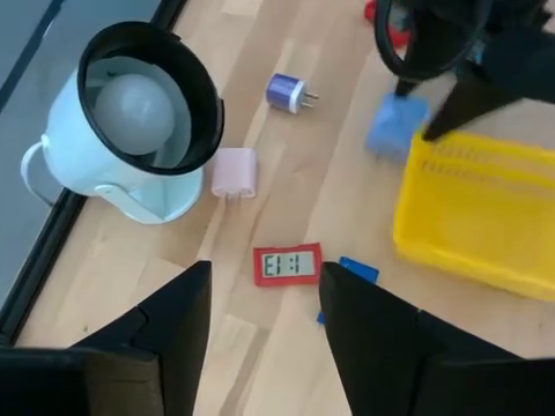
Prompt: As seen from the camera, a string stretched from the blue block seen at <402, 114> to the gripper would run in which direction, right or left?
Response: Left.

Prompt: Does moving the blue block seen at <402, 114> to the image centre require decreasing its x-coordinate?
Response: Yes.

